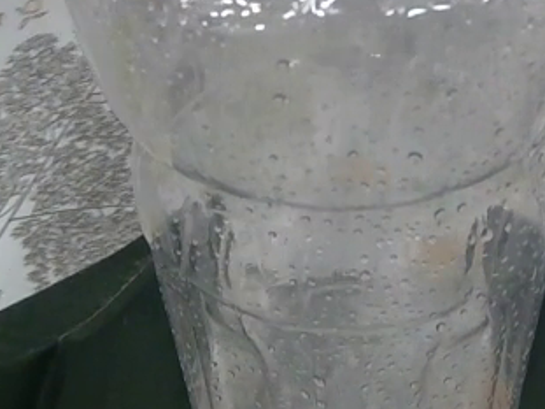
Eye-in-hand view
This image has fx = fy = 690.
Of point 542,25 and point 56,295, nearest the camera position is point 56,295.
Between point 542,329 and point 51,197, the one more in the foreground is point 542,329.
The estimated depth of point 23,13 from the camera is 0.264m.
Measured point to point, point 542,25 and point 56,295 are 0.194m apart.
